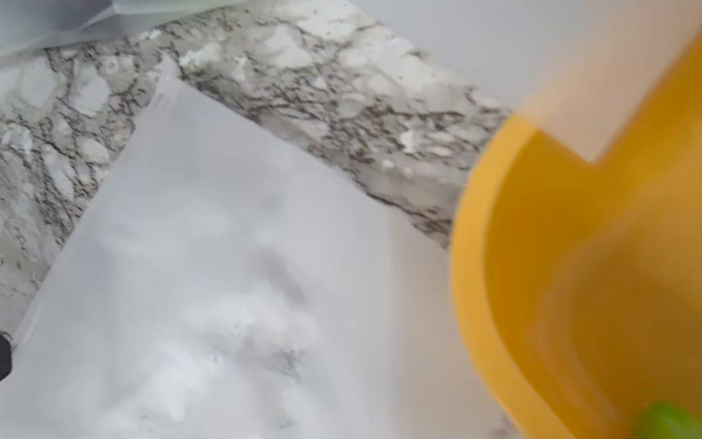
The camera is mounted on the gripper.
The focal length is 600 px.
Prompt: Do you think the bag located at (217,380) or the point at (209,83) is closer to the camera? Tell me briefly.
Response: The bag located at (217,380) is nearer.

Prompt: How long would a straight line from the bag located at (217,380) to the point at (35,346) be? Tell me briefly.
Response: Just about 10.2 cm.

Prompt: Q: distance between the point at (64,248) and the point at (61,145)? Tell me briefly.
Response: That's roughly 5.7 cm.

